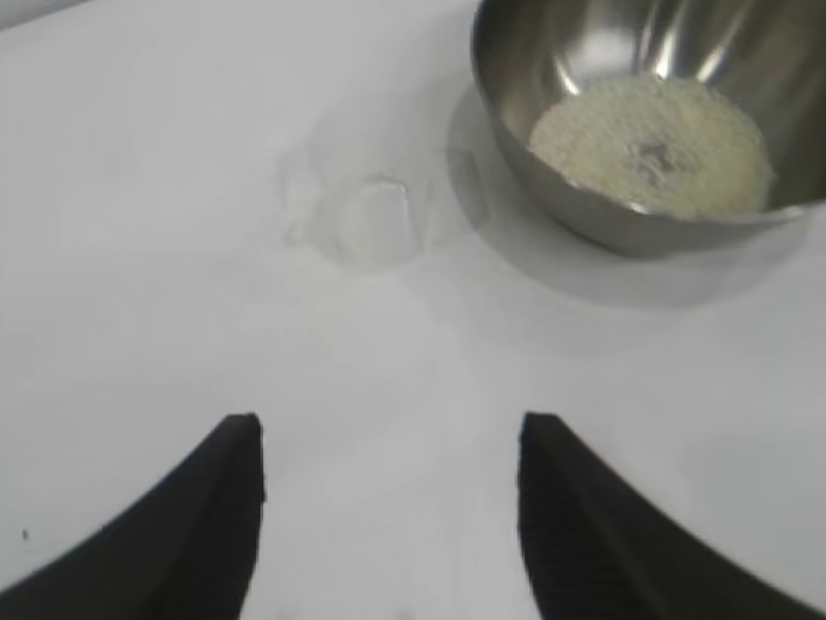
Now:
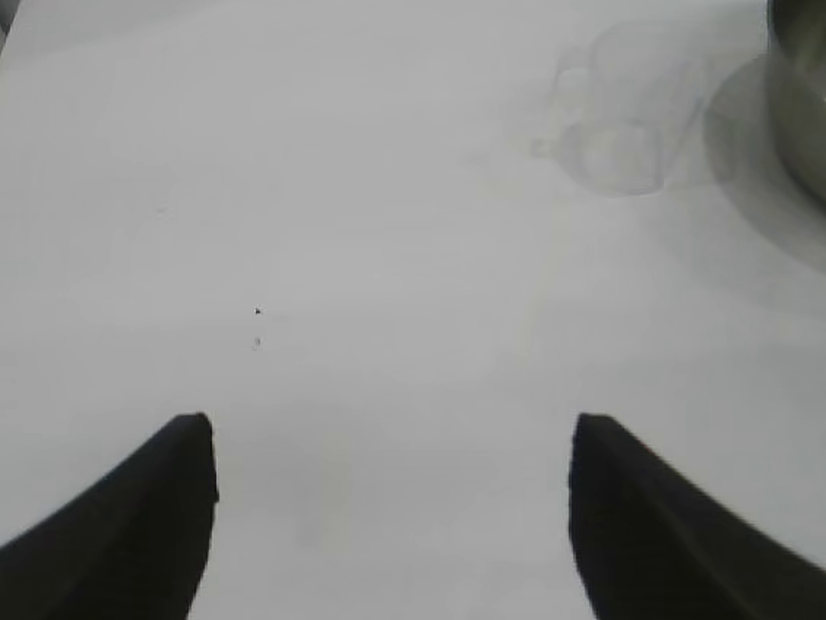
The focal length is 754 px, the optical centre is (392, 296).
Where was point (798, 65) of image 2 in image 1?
[517, 83]
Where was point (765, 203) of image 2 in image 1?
[523, 240]
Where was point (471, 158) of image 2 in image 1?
[221, 266]
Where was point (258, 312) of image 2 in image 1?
[24, 536]
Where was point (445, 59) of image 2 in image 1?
[161, 148]
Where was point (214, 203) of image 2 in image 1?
out of view
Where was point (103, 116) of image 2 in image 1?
out of view
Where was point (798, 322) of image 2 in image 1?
[582, 364]
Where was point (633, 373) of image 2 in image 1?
[445, 473]
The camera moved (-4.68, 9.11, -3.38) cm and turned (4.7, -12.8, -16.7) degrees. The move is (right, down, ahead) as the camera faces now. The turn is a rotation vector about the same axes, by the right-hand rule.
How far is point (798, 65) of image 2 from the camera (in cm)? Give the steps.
Same point in image 1: (517, 83)
Lens distortion: small
With the camera's turn undone = (517, 83) rotated by (-4.7, 12.8, 16.7) degrees = (745, 207)
Shift in y = 207 − 65 = 142 px
Pixels from centre = 207 − 296 = -89 px
Depth = (focal length × move down − pixels from centre × move ahead) / shift = (754 × 9.11 − (-89) × (-3.38)) / 142 = (6868.94 − 300.82) / 142 = 6568.12 / 142 = 46.3 cm
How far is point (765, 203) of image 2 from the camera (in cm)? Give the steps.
Same point in image 1: (523, 240)
Lens distortion: small
With the camera's turn undone = (523, 240) rotated by (-4.7, 12.8, 16.7) degrees = (707, 368)
Shift in y = 368 − 203 = 165 px
Pixels from centre = 368 − 296 = 72 px
Depth = (focal length × move down − pixels from centre × move ahead) / shift = (754 × 9.11 − 72 × (-3.38)) / 165 = (6868.94 − (-243.36)) / 165 = 7112.3 / 165 = 43.1 cm
